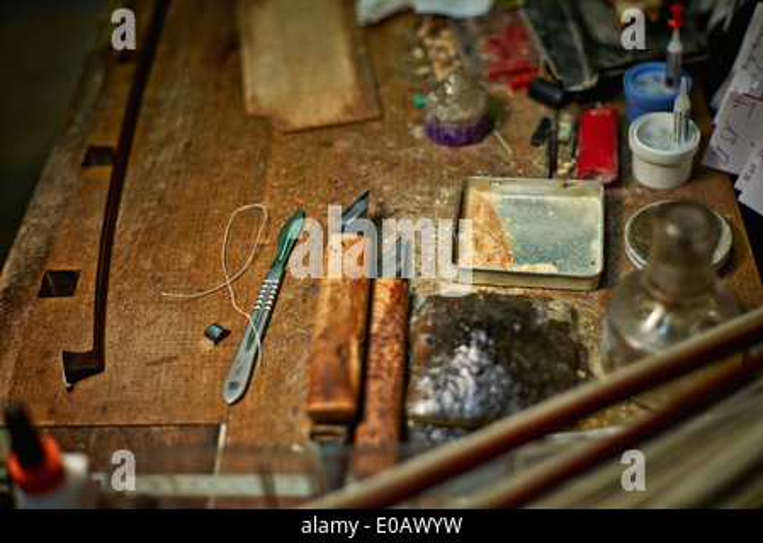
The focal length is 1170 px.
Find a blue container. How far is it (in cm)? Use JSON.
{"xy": [649, 90], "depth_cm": 87.4}
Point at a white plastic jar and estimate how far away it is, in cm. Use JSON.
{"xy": [661, 151], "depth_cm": 81.2}
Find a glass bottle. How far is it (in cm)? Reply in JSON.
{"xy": [668, 297], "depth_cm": 68.1}
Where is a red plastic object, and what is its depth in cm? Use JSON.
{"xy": [599, 145], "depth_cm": 85.2}
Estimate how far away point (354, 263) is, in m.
0.764
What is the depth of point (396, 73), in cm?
96.2
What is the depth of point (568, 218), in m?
0.809
